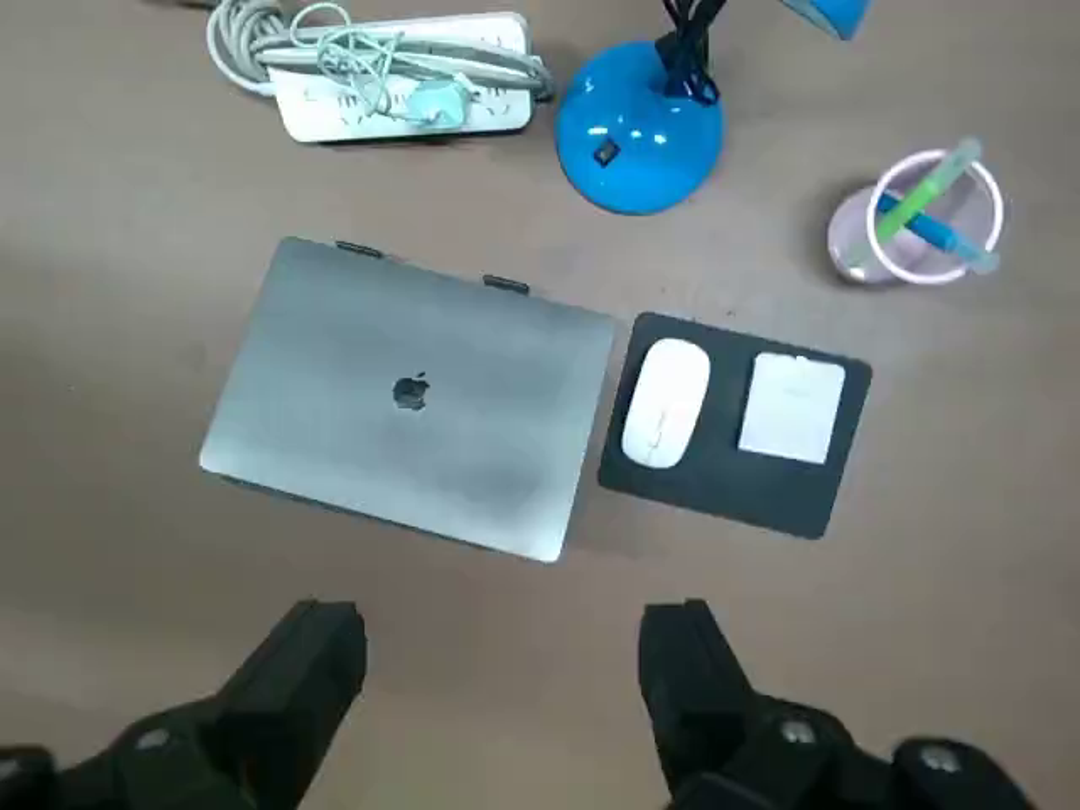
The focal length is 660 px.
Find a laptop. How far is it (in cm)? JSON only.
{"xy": [415, 397], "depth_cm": 53.9}
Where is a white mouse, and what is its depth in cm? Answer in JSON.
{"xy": [664, 400], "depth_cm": 55.2}
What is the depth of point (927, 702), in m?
0.587
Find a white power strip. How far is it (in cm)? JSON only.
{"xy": [397, 85], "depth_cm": 49.2}
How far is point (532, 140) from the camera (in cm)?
55.9
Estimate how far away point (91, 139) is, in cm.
60.1
